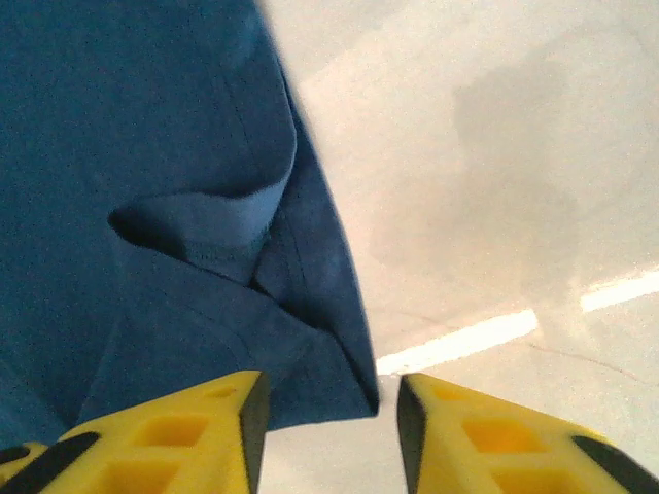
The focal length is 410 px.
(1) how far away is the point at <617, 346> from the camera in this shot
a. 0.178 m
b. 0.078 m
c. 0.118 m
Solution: c
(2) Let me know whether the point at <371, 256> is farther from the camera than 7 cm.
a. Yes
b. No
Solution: a
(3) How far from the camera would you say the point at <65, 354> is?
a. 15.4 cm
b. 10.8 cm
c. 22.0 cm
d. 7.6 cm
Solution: c
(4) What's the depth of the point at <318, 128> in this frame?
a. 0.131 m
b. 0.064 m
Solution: a
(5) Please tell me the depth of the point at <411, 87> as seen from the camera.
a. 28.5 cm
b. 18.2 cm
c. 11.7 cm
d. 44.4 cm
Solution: c
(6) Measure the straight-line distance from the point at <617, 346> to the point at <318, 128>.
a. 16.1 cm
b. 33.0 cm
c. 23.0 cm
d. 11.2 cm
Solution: d
